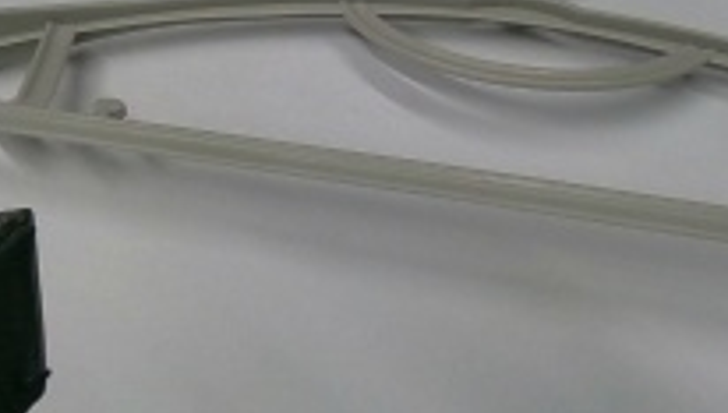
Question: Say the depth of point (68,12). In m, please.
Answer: ~0.277 meters

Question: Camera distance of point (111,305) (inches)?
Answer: ~8.1 inches

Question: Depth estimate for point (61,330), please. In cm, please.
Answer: ~20.0 centimeters

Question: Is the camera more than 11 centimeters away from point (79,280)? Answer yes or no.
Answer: Yes

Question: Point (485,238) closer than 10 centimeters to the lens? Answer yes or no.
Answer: No

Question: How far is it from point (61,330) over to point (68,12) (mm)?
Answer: ~133 millimeters

